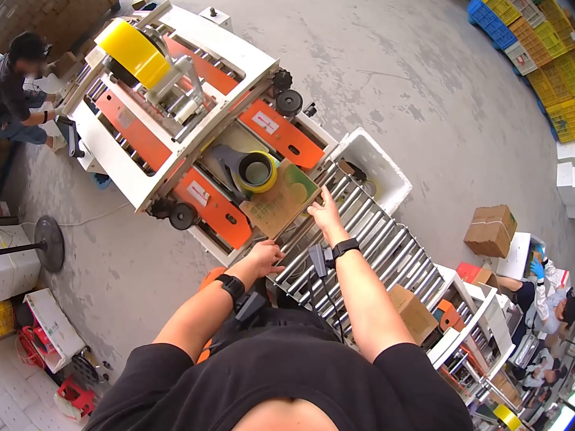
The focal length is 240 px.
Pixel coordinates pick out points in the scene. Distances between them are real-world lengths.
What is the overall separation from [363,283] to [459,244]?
1.346 meters

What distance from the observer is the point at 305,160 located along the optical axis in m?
0.662

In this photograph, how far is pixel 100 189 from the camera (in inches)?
48.23

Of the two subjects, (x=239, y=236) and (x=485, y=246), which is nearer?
(x=239, y=236)

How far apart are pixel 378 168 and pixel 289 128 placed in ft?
2.063

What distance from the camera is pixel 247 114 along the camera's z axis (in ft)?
2.098

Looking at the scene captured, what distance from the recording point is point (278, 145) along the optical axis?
65.4cm

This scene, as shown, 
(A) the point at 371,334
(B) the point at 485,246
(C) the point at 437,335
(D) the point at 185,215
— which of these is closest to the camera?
(A) the point at 371,334

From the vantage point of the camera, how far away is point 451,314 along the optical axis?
2.227 ft

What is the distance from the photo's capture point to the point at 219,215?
654 mm

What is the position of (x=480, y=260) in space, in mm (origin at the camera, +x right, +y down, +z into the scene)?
(1352, 317, 1232)

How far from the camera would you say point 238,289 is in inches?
16.61

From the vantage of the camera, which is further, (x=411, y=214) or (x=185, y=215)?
(x=411, y=214)

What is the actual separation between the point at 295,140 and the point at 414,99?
3.775 feet

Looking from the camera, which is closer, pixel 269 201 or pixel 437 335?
pixel 269 201

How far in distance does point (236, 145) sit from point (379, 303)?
1.637 feet

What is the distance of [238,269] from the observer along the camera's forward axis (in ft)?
1.491

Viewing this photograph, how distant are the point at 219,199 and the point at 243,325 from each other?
372 mm

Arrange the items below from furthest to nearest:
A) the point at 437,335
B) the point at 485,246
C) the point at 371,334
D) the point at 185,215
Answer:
1. the point at 485,246
2. the point at 437,335
3. the point at 185,215
4. the point at 371,334

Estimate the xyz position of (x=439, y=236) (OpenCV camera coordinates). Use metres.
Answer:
(0.968, 0.134, 1.287)

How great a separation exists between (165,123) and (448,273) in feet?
3.623

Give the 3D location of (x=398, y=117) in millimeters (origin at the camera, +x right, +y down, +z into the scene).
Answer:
(695, -596, 1266)

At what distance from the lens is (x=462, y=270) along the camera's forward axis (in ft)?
4.002
